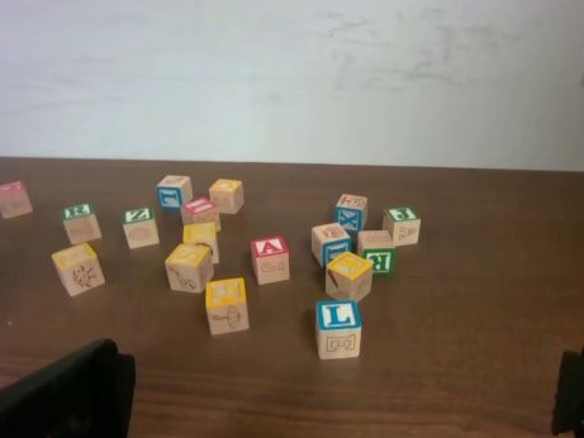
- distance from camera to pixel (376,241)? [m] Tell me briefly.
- 0.382 m or so.
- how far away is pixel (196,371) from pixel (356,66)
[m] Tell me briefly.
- 0.431 m
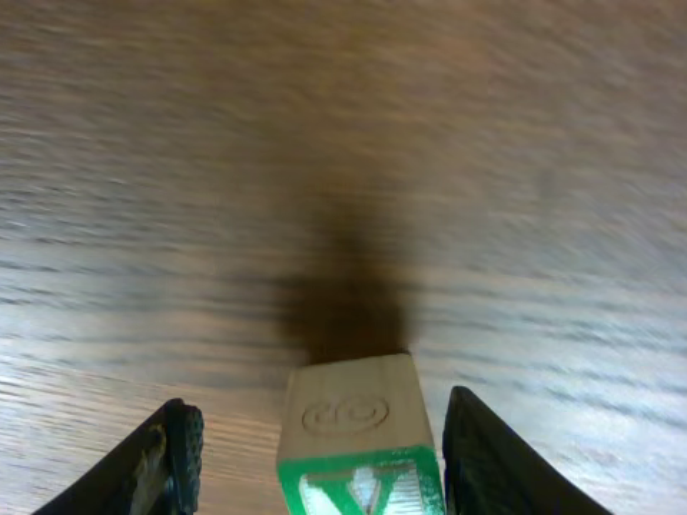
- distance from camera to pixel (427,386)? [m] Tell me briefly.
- 0.115 m or so.
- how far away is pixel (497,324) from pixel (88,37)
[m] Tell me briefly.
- 0.105 m
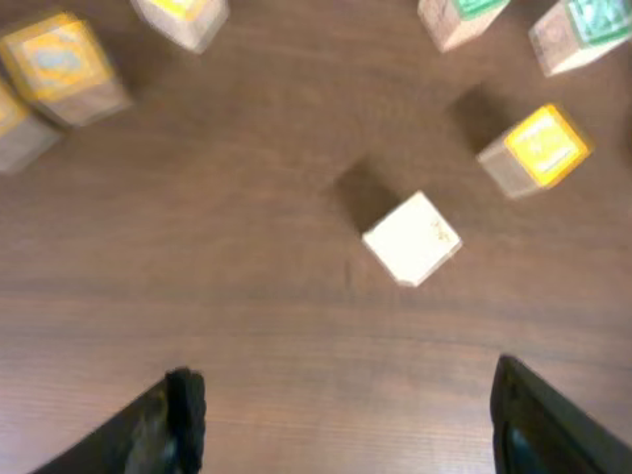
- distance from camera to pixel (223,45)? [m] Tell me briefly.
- 0.220 m or so.
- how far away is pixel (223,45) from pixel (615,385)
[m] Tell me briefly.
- 0.273 m
